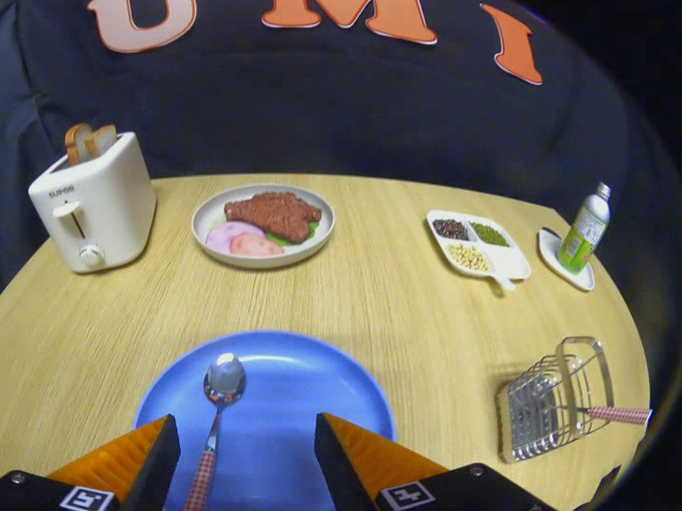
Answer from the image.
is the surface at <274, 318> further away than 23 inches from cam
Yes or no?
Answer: no
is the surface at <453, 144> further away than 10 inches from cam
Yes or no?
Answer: yes
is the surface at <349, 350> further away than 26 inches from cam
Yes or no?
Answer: no
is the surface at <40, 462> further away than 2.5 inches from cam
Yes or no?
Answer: yes
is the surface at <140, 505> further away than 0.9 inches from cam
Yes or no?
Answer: yes
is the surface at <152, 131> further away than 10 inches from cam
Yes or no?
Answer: yes
